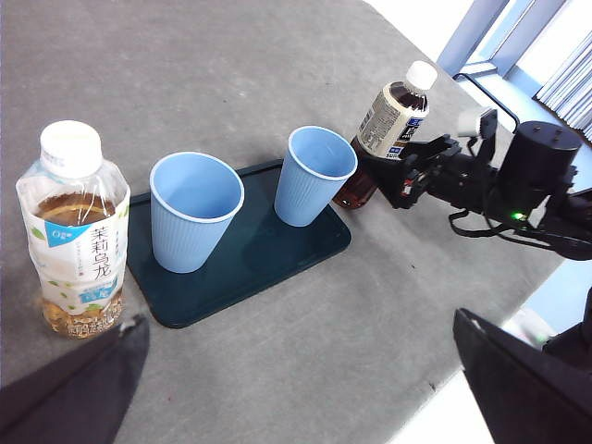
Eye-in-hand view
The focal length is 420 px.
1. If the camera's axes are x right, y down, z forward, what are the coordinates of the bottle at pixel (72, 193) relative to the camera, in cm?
(-14.2, -1.8, 26.0)
